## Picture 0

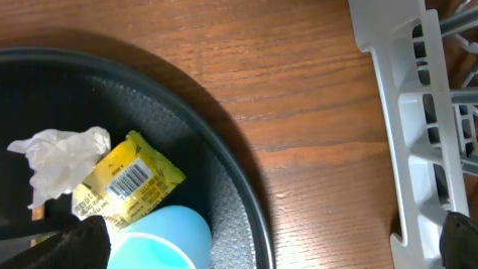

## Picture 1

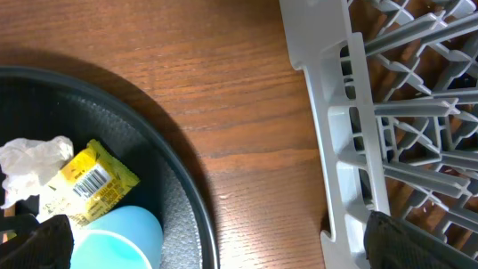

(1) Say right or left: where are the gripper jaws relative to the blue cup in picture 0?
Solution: right
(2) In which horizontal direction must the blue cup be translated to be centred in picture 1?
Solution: right
